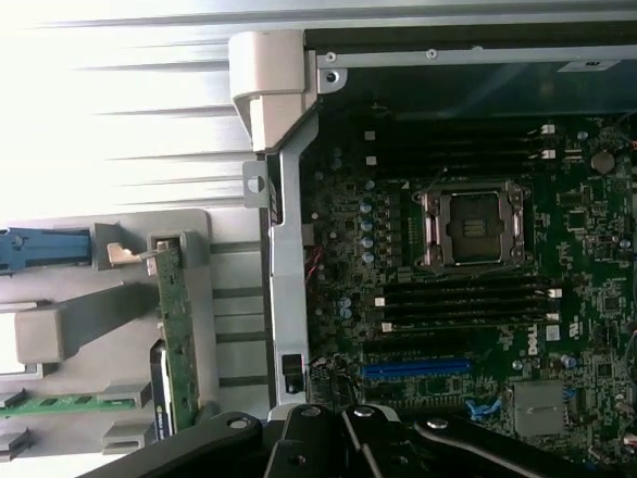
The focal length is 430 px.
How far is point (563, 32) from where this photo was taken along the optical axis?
217 millimetres

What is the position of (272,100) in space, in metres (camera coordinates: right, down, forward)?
(-0.023, -0.068, 0.210)

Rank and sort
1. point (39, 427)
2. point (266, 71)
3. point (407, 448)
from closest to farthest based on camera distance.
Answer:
point (407, 448), point (266, 71), point (39, 427)

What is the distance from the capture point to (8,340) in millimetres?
342

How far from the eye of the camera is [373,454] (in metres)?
0.087

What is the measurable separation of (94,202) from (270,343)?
197 millimetres

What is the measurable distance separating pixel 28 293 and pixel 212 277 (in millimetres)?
157

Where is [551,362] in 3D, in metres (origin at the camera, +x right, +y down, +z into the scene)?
(0.203, 0.108, 0.371)

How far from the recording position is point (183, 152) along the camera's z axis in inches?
14.61

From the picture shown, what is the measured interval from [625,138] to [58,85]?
48.6 cm

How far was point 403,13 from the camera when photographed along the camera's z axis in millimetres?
376

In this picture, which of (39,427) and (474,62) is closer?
(474,62)

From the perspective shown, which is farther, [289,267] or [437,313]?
[437,313]

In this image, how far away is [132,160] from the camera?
36.9 centimetres

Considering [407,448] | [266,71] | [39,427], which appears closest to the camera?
[407,448]

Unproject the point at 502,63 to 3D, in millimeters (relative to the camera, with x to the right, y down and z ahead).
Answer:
(93, -89, 219)

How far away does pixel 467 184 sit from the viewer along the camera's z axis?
0.364 m

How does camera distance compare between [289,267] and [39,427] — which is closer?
[289,267]

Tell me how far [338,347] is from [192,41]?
0.955 feet

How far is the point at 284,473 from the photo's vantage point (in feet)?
0.261

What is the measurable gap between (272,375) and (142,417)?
4.68 inches

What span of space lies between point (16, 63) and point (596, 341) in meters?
0.556

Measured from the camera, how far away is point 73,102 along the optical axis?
0.366 meters
